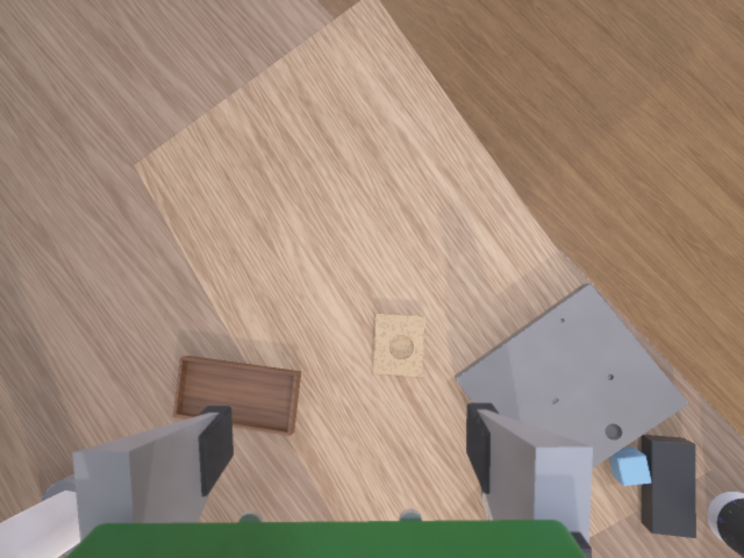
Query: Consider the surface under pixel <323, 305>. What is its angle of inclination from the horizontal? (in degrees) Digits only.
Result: 0
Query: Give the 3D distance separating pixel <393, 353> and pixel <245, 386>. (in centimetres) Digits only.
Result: 18.3
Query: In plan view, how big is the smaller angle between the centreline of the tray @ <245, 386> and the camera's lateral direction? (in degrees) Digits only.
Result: 6
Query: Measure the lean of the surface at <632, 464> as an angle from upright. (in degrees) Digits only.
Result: 88
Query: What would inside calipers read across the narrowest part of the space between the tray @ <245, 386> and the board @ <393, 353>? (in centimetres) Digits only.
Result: 8.7
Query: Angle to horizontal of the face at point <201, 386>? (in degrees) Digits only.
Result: 0
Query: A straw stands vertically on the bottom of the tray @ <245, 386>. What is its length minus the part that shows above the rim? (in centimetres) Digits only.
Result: 1.1
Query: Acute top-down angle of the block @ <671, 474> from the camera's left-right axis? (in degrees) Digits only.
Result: 88
